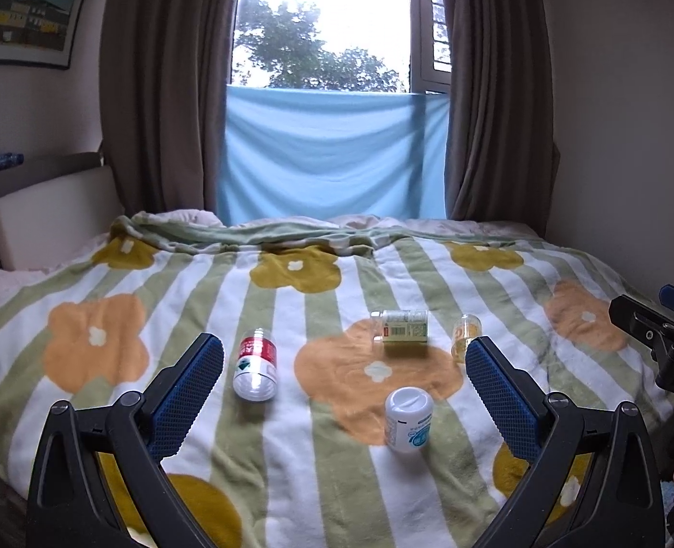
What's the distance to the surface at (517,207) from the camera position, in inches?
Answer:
Depth: 50.6 inches.
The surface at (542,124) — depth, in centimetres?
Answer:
Maybe 107.5 centimetres.
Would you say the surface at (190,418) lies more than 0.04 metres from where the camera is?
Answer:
Yes.
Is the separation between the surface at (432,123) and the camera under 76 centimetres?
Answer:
No.
